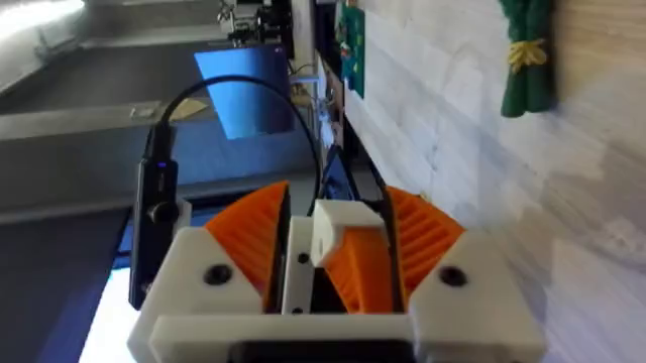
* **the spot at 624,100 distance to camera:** 0.2 m
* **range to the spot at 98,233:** 3.5 m
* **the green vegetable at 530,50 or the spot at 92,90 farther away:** the spot at 92,90
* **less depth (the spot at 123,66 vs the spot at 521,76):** the spot at 521,76
